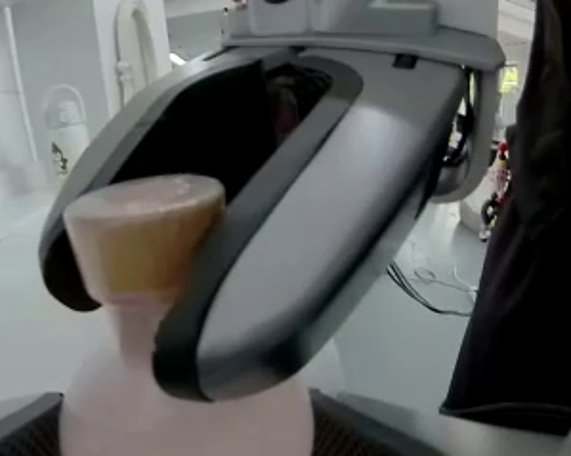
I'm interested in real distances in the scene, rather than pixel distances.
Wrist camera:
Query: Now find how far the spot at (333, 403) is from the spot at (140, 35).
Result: 198.2 centimeters.
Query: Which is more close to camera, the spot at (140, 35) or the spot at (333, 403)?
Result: The spot at (333, 403).
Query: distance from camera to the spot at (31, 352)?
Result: 12.8 centimeters.
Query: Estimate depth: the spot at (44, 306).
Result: 17.2 centimeters.
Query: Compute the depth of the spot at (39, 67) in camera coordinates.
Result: 50.1 centimeters.
